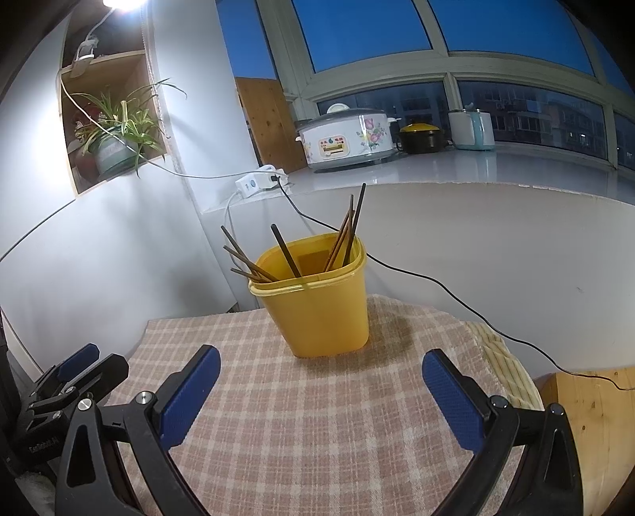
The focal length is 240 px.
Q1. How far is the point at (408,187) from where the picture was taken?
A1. 35.2cm

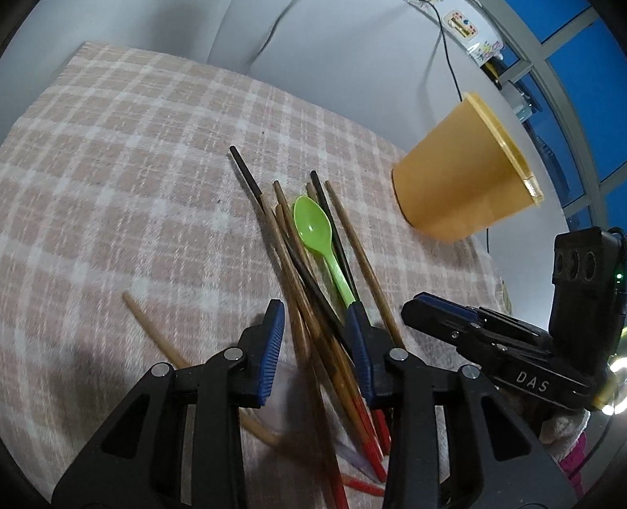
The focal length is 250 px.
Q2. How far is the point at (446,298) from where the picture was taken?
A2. 23.8cm

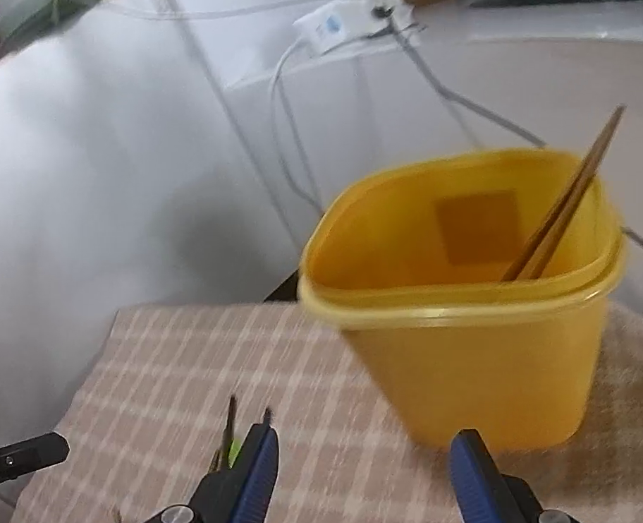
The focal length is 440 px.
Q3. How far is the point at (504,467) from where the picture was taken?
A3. 21.7cm

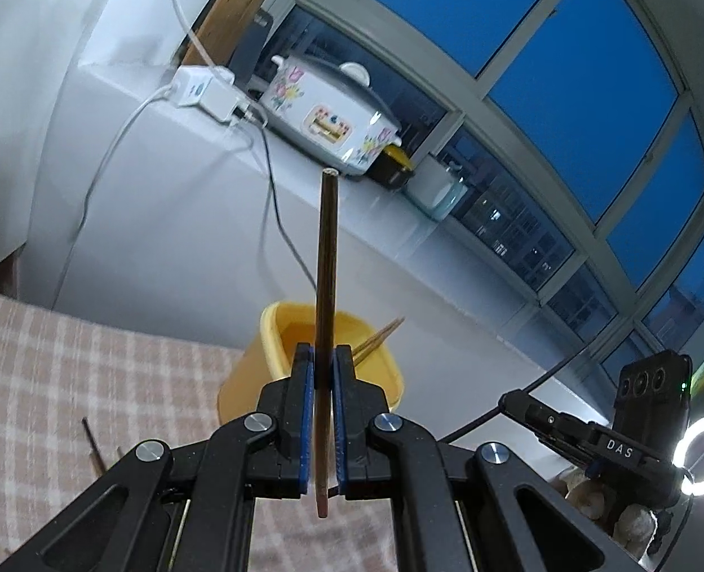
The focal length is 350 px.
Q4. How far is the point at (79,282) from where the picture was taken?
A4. 44.8cm

